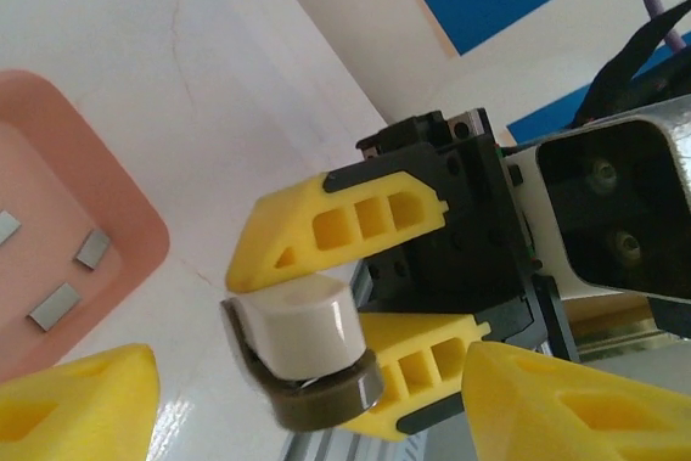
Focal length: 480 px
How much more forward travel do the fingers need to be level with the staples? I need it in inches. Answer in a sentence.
The approach depth from the fingertips to the staples is about 5.6 inches.
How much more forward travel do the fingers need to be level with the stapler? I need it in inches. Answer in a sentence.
The approach depth from the fingertips to the stapler is about 0.4 inches.
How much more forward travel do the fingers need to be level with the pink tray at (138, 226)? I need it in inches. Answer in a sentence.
The approach depth from the fingertips to the pink tray is about 6.9 inches.
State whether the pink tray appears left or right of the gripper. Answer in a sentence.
Relative to my fingers, the pink tray is on my left.
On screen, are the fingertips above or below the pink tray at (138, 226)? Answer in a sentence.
The fingertips appear below the pink tray at (138, 226) in the picture.
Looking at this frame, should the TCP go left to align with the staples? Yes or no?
Yes.
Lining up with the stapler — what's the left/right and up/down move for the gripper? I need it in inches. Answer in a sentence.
In the plane perpendicular to the gripper's axis, the tool must move to align with the stapler by 0.1 inches to the left and 0.1 inches up.
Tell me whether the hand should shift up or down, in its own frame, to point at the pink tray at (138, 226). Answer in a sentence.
In the gripper's frame, pointing straight at the pink tray at (138, 226) requires the gripper to move down.
